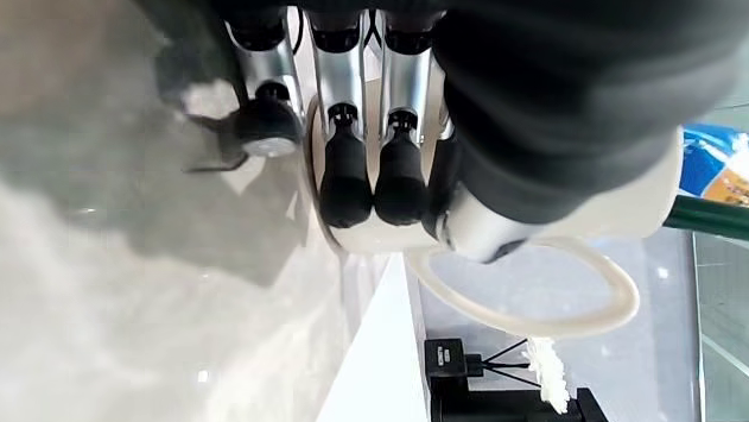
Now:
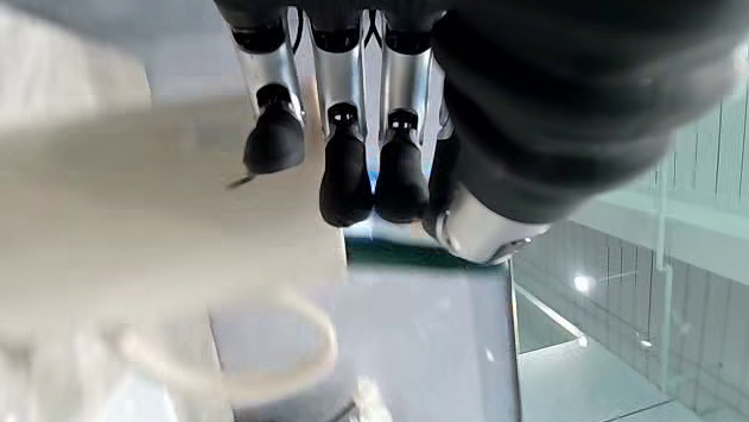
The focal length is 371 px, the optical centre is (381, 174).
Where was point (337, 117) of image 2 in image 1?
on the gripper
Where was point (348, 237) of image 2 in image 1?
hidden
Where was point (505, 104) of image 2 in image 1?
on the gripper
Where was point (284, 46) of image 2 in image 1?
on the gripper
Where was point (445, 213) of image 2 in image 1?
on the gripper
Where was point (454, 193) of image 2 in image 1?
on the gripper
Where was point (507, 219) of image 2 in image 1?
on the gripper
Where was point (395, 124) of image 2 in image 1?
on the gripper
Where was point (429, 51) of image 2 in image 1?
on the gripper
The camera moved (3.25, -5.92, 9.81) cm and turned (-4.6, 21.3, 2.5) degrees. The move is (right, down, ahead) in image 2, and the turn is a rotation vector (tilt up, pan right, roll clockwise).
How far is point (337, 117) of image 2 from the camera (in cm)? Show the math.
Match in image 1: it moves with the camera, so can't triangulate
Estimated depth: about 14.8 cm
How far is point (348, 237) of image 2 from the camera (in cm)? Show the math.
Match in image 1: hidden, so can't triangulate
Estimated depth: about 16.2 cm
